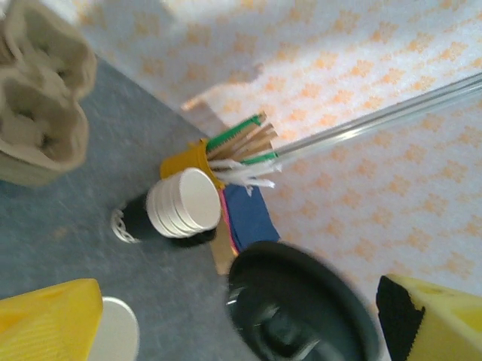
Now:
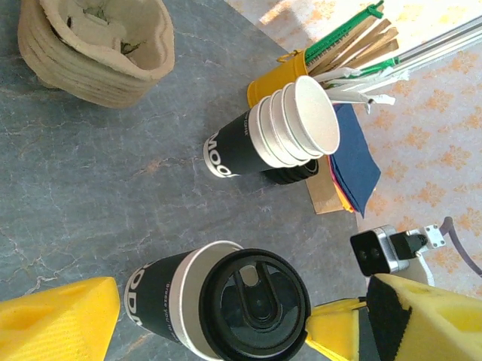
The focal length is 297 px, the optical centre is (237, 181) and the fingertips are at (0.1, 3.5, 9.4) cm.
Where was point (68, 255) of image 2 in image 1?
out of view
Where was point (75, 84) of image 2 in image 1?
out of view
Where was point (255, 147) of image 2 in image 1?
[151, 220]
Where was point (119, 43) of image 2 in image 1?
[41, 136]
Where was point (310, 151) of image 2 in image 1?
[192, 226]
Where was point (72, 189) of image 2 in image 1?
out of view
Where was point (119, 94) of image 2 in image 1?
[34, 178]
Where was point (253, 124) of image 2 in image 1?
[149, 202]
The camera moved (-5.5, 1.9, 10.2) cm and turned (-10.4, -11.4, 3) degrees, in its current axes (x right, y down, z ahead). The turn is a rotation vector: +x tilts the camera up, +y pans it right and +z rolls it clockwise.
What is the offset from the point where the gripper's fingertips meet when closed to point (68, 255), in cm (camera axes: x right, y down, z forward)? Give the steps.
In image 1: out of view, so can't triangulate
Depth ≈ 25.7 cm
Right of the camera = (x - centre x) * depth / focal length = (68 - 237) * 25.7 / 297 = -14.6 cm
Down from the camera = (y - centre y) * depth / focal length = (255 - 181) * 25.7 / 297 = 6.4 cm
Offset = (right, down, depth) - fingertips = (-14.6, 6.4, 25.7) - (0.1, 3.5, 9.4) = (-14.7, 2.9, 16.3) cm
Between the fingers? no
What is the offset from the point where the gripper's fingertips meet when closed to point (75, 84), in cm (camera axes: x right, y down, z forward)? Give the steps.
In image 1: out of view, so can't triangulate
Depth ≈ 23.8 cm
Right of the camera = (x - centre x) * depth / focal length = (75 - 237) * 23.8 / 297 = -13.0 cm
Down from the camera = (y - centre y) * depth / focal length = (84 - 181) * 23.8 / 297 = -7.8 cm
Offset = (right, down, depth) - fingertips = (-13.0, -7.8, 23.8) - (0.1, 3.5, 9.4) = (-13.1, -11.3, 14.4) cm
Between the fingers? no
